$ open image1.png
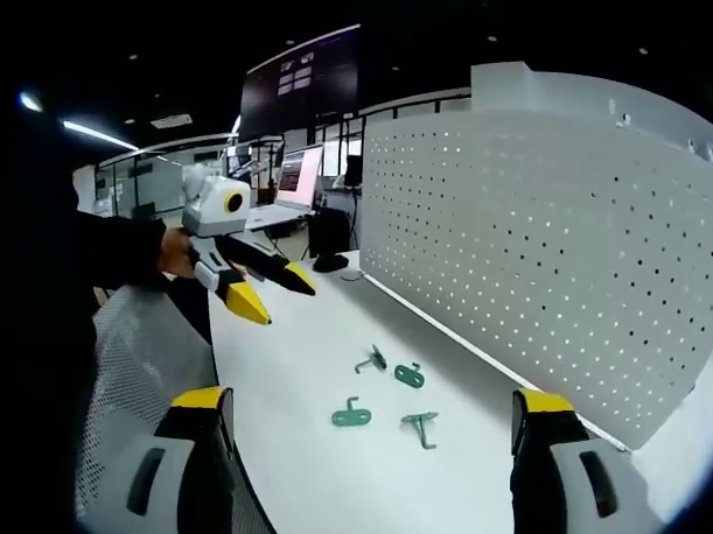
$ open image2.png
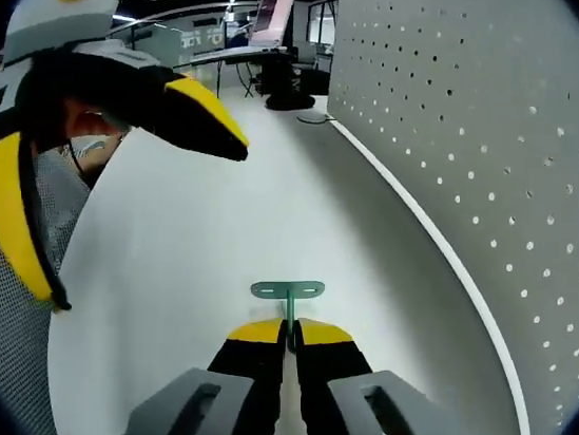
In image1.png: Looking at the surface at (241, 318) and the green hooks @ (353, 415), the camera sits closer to the green hooks @ (353, 415).
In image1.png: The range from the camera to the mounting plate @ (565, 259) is 211 millimetres.
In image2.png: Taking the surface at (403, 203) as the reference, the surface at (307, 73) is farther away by 1962 millimetres.
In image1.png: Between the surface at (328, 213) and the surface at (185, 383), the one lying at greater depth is the surface at (328, 213).
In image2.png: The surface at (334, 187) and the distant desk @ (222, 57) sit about 481 millimetres from each other.
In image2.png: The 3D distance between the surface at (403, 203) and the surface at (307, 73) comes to 2561 millimetres.
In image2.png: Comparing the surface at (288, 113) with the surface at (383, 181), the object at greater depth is the surface at (288, 113).
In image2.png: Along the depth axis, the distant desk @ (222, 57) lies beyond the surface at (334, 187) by 210 millimetres.
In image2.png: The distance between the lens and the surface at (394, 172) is 233 millimetres.
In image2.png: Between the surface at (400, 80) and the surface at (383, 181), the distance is 120 millimetres.
